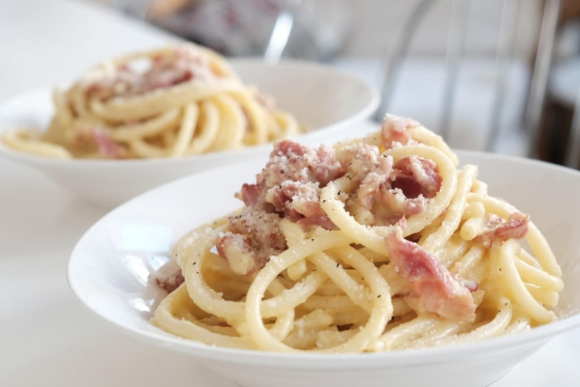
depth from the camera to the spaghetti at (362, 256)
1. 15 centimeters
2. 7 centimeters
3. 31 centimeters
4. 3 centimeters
3. 31 centimeters
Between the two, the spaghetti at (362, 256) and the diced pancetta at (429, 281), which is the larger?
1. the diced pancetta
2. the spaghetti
2. the spaghetti
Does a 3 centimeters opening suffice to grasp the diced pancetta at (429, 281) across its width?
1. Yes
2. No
1. Yes
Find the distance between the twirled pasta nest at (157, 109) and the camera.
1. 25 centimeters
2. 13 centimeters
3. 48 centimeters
3. 48 centimeters
